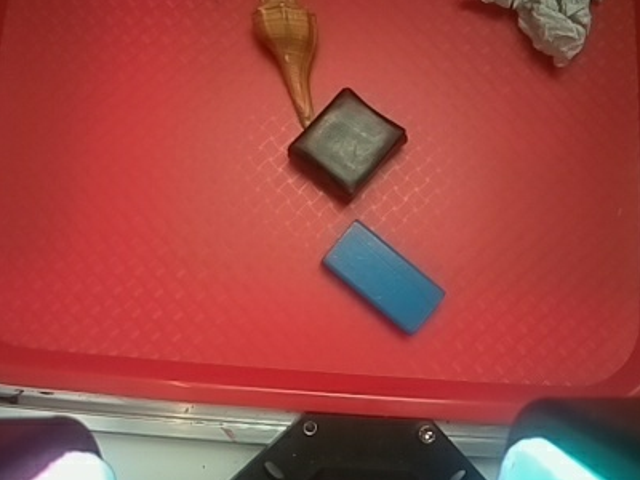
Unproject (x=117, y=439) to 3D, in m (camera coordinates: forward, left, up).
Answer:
(0.274, 0.109, -0.107)

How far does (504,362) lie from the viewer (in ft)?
0.93

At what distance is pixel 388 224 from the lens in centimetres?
29.1

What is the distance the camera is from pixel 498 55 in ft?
1.00

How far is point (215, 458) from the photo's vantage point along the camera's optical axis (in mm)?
274

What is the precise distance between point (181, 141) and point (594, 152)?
232mm

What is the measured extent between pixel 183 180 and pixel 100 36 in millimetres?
101

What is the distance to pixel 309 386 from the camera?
26.8cm

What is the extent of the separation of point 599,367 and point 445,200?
0.12 m

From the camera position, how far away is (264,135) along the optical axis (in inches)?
11.61

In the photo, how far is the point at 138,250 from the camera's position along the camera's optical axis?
28.4 cm

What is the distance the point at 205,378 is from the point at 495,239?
6.77 inches

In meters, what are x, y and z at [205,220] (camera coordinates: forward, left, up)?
(0.288, 0.062, 0.011)

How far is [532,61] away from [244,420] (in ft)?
0.84

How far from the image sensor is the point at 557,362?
0.28 meters

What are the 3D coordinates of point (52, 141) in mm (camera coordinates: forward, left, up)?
(291, 152, 56)

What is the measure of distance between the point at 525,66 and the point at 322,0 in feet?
0.40

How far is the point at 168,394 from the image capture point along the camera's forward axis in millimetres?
265
